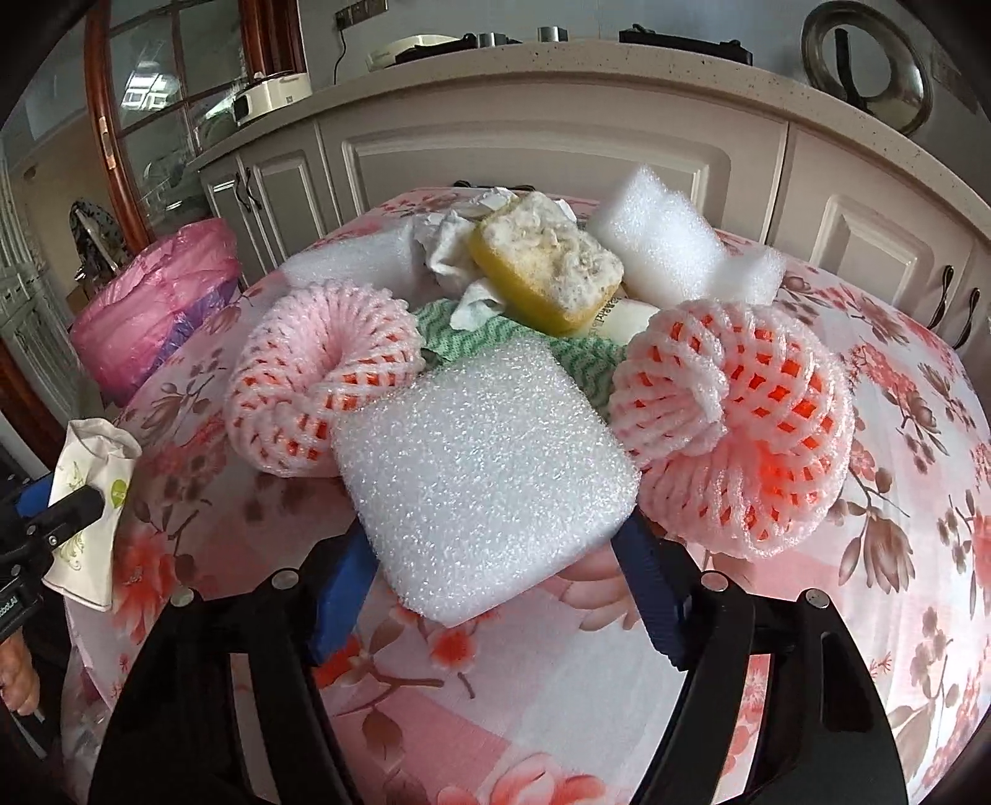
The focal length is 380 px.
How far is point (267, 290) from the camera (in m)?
0.315
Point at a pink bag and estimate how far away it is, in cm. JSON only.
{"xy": [184, 278], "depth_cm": 25.5}
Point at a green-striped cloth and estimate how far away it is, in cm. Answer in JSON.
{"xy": [589, 359], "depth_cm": 15.8}
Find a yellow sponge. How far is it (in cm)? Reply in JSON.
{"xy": [555, 275], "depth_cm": 15.6}
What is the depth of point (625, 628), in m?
0.115
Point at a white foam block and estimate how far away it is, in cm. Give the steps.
Position in the image: (487, 476)
Opposite edges: (369, 538), (599, 417)
Apparent size = sqrt((599 - 369)^2 + (538 - 417)^2) = 260 px
Physical size ≈ 6.8 cm
Depth = focal length * physical size / apparent size = 380 * 6.8 / 260 = 9.9 cm
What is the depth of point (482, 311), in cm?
16.6
